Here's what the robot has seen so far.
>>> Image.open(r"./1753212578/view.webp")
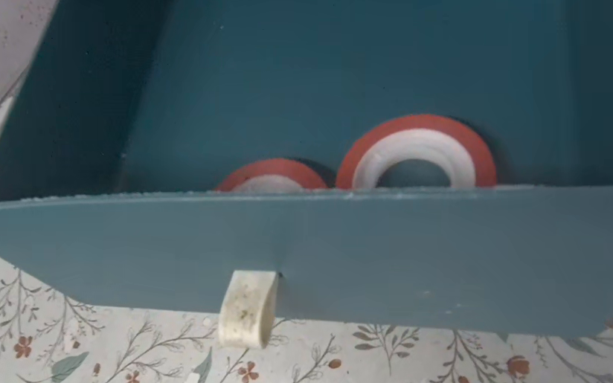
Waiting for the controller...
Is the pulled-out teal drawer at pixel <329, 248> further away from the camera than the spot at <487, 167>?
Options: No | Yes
No

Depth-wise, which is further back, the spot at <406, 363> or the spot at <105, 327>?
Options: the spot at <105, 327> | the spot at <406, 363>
the spot at <105, 327>

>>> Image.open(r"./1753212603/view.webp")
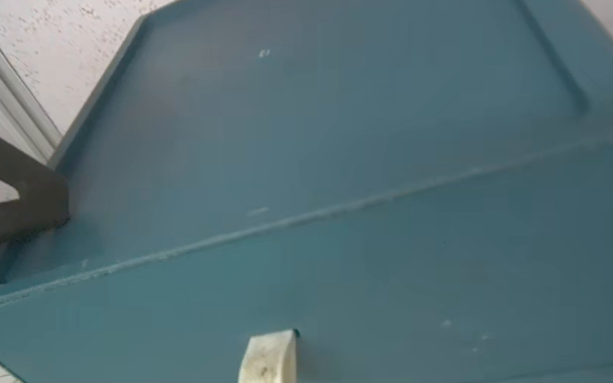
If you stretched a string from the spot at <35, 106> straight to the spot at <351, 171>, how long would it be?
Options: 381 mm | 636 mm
636 mm

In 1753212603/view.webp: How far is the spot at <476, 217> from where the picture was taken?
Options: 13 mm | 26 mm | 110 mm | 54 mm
110 mm

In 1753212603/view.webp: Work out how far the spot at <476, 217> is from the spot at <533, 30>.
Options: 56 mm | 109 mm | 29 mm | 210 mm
56 mm

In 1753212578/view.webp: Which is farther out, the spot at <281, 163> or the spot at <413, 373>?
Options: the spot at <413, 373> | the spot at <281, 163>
the spot at <413, 373>

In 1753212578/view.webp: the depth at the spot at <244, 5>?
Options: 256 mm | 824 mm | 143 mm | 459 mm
256 mm

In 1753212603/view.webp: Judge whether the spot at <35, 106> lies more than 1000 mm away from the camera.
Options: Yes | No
No

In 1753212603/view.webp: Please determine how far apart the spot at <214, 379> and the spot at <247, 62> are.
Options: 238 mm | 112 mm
112 mm

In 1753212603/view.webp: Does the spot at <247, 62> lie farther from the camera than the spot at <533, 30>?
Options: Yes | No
Yes

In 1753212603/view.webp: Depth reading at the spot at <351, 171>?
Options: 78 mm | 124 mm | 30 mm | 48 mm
124 mm

